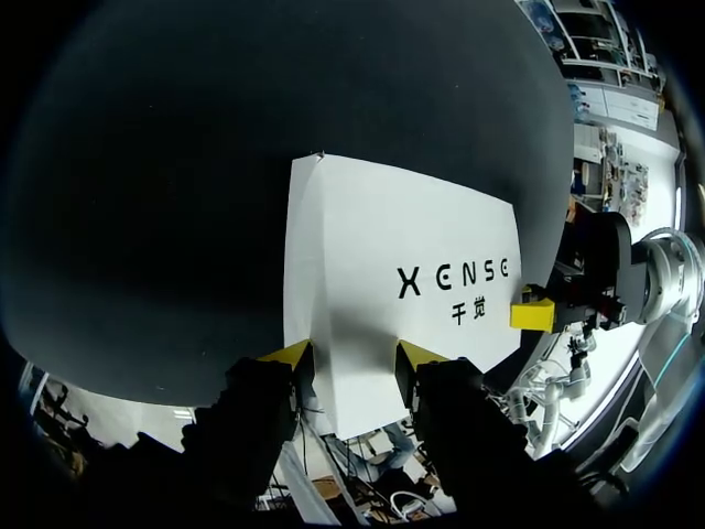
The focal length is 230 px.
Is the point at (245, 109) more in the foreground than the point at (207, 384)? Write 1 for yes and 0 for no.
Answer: 1
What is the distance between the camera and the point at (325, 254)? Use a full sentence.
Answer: The point at (325, 254) is at a depth of 10 cm.
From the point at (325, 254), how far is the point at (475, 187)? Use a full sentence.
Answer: A string stretched from the point at (325, 254) to the point at (475, 187) would measure 19 cm.
